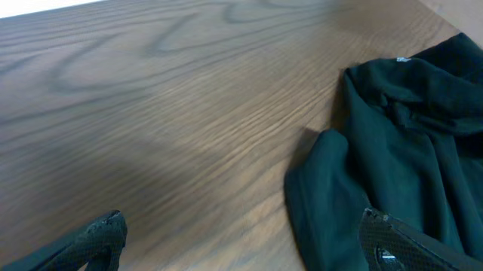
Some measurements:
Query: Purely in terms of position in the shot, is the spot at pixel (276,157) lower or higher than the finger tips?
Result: higher
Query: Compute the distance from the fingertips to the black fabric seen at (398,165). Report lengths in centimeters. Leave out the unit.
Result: 23.2
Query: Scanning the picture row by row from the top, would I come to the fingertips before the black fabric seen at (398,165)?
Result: no
